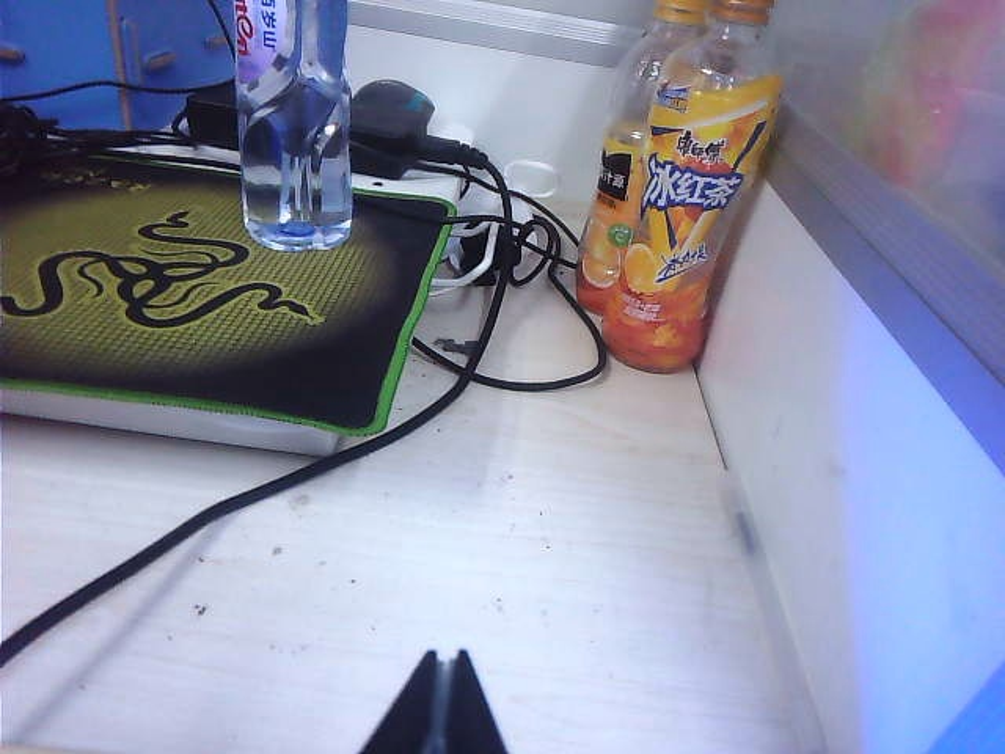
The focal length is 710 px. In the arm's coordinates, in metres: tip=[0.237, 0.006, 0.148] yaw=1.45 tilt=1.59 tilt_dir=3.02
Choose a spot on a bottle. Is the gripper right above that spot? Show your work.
Bottle: pixel (291, 40)
Spot straight below the gripper: below the picture
Offset right in the picture ~ -0.103 m
Offset up in the picture ~ 0.296 m
Picture right, in the arm's axes = (cos(yaw), sin(yaw)) = (cos(1.45), sin(1.45)) = (0.121, 0.993)
Picture up, in the arm's axes = (-sin(yaw), cos(yaw)) = (-0.993, 0.121)
Move = offset right * picture right + offset up * picture up = -0.103 * (0.121, 0.993) + 0.296 * (-0.993, 0.121) = (-0.306, -0.066) m
New position = tip + move = (0.237, 0.006) + (-0.306, -0.066) = (-0.069, -0.060) m
Length of the move = sqrt((-0.306)**2 + (-0.066)**2) = 0.313 m
Lined up (within 0.02 m)? 0.313 >= 0.02, so no
